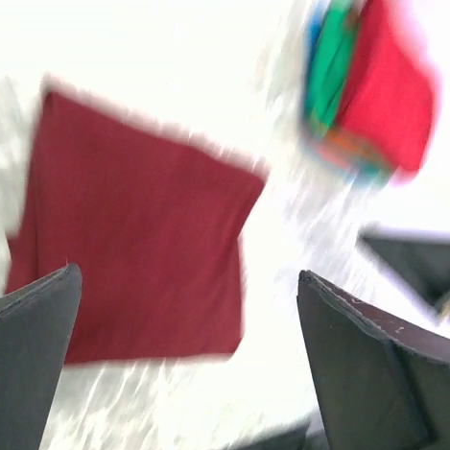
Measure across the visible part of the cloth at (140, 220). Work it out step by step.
Physical span ≈ 21.1 cm
Opposite edges: (107, 360), (161, 138)
Span in pixels = √((161 − 107)² + (360 − 138)²) = 228 px
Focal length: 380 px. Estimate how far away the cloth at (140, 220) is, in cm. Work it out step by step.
Distance from the camera = focal length × physical span / span in pixels = 380 × 21.1 / 228 = 35.2 cm
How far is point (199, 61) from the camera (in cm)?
41.3
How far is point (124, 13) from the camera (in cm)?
35.0
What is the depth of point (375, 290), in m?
0.715
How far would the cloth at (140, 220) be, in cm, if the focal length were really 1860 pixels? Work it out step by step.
Distance from the camera = focal length × physical span / span in pixels = 1860 × 21.1 / 228 = 172.1 cm
